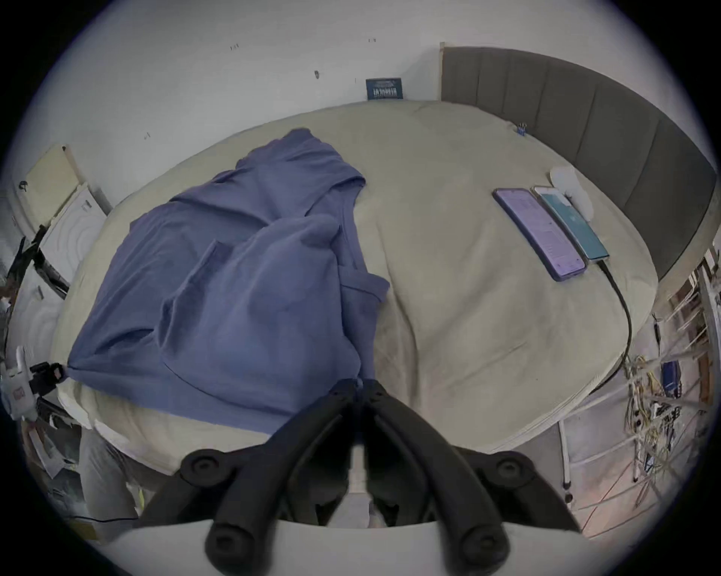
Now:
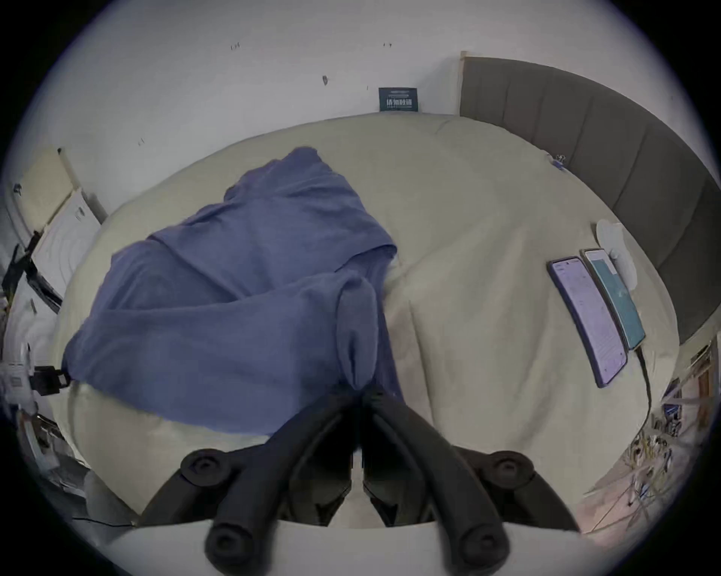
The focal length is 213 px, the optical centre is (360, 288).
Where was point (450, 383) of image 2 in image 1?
[403, 252]
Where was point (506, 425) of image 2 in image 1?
[456, 284]
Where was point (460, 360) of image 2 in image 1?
[411, 239]
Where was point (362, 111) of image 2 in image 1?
[351, 101]
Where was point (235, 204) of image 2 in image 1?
[245, 169]
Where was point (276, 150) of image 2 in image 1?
[276, 134]
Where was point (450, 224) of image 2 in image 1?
[410, 168]
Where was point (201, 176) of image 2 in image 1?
[209, 159]
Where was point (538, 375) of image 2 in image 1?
[483, 254]
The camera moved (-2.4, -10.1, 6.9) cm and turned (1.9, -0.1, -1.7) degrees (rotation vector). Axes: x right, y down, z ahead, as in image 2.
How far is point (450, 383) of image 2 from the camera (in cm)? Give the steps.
In image 1: (403, 252)
Lens distortion: too large to triangulate
Estimated depth ≈ 14.3 cm
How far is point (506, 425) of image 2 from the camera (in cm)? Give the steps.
In image 1: (456, 284)
Lens distortion: too large to triangulate
Estimated depth ≈ 11.7 cm
